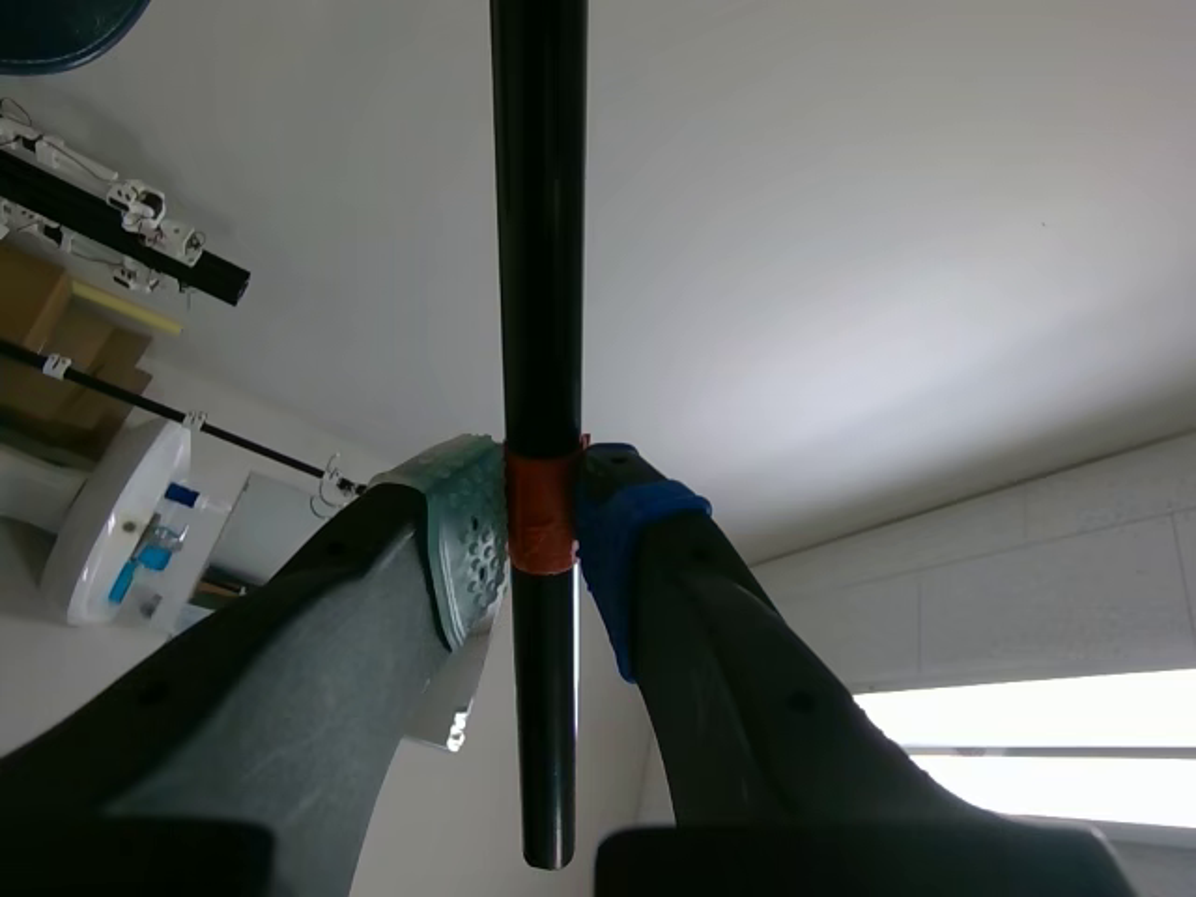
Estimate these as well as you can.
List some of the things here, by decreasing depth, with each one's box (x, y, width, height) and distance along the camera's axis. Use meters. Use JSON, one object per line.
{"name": "cardboard box", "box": [0, 243, 71, 108], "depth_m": 1.794}
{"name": "white round container", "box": [41, 420, 150, 204], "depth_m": 1.661}

